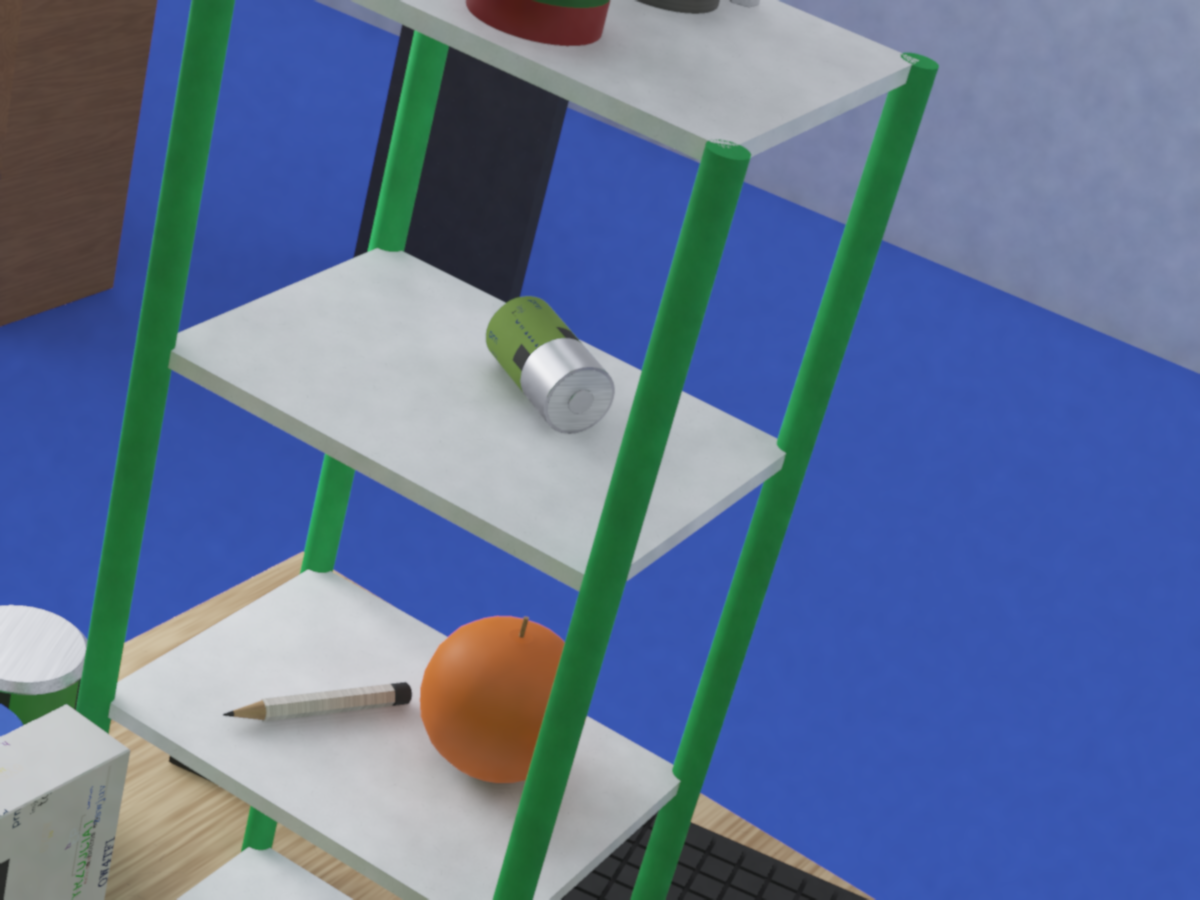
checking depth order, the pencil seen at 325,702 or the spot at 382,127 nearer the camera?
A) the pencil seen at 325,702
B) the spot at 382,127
A
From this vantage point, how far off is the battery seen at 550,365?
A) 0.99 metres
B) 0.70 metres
A
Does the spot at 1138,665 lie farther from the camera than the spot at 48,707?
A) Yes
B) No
A
